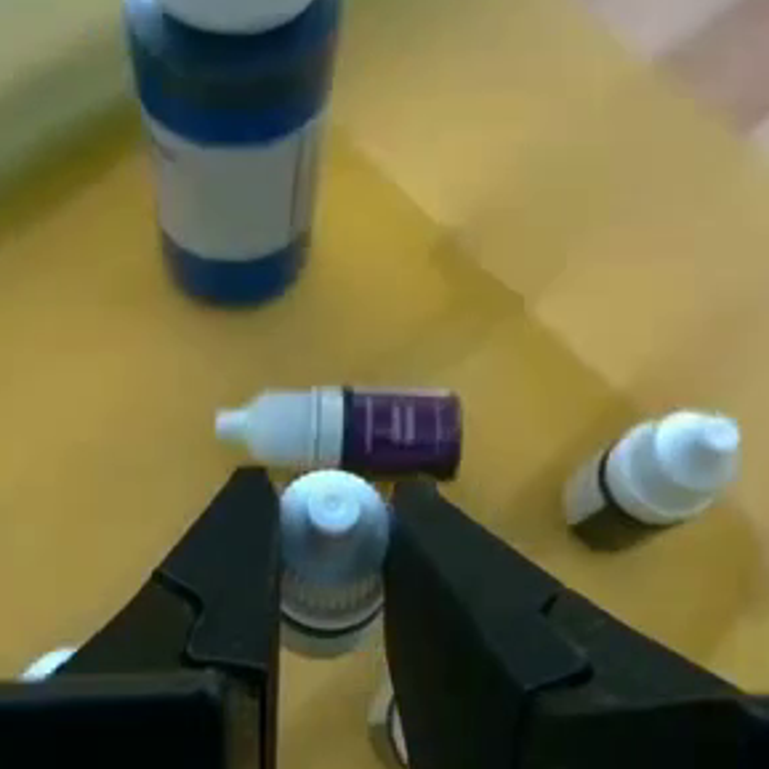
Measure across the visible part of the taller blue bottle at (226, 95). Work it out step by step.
True span ~ 3.2 cm
Edges: (137, 95), (328, 95)
Span in pixels = 328 - 137 = 191 px
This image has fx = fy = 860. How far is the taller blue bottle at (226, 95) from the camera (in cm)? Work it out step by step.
Depth = focal length * true span / span in pixels = 860 * 3.2 / 191 = 14.4 cm
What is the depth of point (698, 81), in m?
0.228
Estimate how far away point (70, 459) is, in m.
0.185
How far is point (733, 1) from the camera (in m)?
0.239
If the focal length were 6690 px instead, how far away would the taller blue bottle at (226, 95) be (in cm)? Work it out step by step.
Depth = focal length * true span / span in pixels = 6690 * 3.2 / 191 = 112.1 cm
